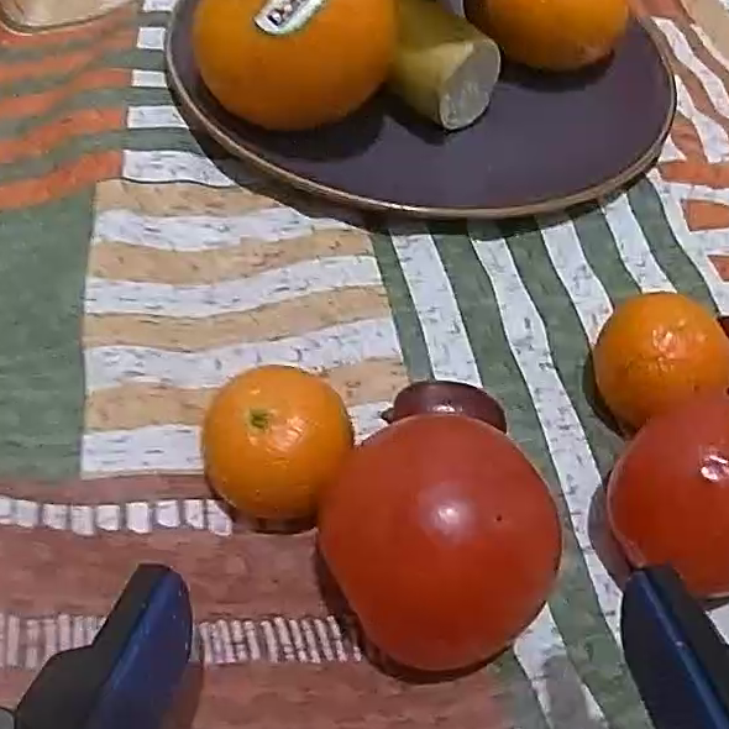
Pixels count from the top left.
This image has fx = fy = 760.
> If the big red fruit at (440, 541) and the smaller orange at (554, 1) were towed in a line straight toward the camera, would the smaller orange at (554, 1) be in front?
No.
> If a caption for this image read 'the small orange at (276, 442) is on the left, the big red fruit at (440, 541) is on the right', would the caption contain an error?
No.
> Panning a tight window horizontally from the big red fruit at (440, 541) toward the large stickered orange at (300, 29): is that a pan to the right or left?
Left.
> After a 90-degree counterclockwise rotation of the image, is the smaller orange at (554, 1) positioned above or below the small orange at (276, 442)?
Above.
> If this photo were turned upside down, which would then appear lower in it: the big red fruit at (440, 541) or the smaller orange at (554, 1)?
The smaller orange.
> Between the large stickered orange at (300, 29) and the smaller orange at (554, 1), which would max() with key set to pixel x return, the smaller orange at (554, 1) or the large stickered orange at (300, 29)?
The smaller orange.
